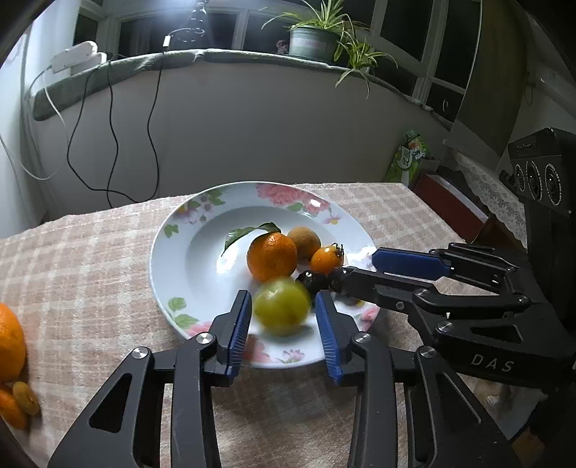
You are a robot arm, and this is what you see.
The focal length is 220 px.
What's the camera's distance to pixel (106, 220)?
188 millimeters

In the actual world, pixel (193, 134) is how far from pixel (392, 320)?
498 millimeters

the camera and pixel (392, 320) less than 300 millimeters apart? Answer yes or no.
yes

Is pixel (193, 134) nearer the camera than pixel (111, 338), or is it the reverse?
pixel (111, 338)

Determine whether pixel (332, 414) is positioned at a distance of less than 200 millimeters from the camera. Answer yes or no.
yes

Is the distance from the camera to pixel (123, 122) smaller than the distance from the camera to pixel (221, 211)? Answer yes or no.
no

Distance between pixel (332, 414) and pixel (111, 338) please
158 millimeters

